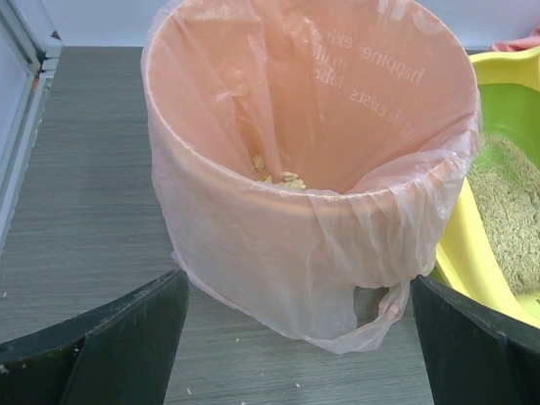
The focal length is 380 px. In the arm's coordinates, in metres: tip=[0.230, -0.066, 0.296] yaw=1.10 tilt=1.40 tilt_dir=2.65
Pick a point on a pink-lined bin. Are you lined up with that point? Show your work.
Pink-lined bin: pixel (284, 195)
Where the gripper would land, going straight down: (276, 387)
Offset right in the image ≈ -0.005 m (measured in the arm's xy plane; from this camera angle, the point appears right of the landing spot)
Offset up in the image ≈ 0.072 m
Image right, in the arm's axes = (cos(yaw), sin(yaw)) = (cos(1.10), sin(1.10)) = (0.454, 0.891)
Image up, in the arm's axes = (-sin(yaw), cos(yaw)) = (-0.891, 0.454)
Move = offset right * image right + offset up * image up = -0.005 * (0.454, 0.891) + 0.072 * (-0.891, 0.454) = (-0.066, 0.028) m
Goal = tip + move = (0.230, -0.066) + (-0.066, 0.028) = (0.164, -0.038) m
Distance to move = sqrt((-0.066)^2 + 0.028^2) = 0.072 m
Lined up (within 0.02 m)? 0.072 >= 0.02, so no
